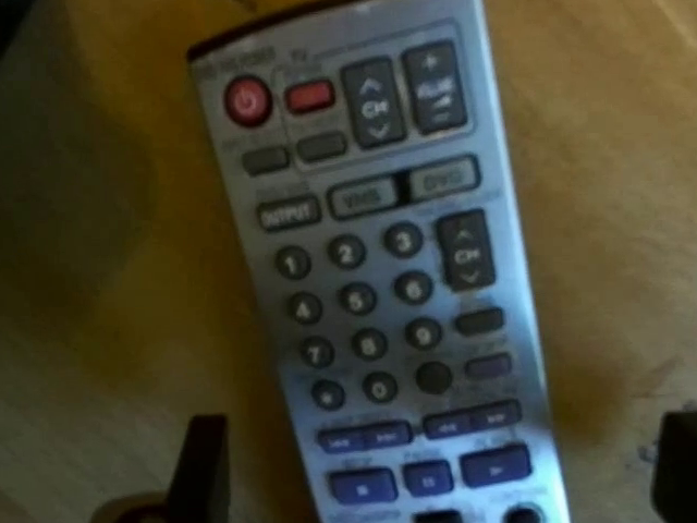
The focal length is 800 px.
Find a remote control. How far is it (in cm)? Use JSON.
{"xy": [347, 84], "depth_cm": 12.9}
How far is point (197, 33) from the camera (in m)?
0.144
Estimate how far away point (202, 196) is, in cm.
15.8
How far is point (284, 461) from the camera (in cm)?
18.4
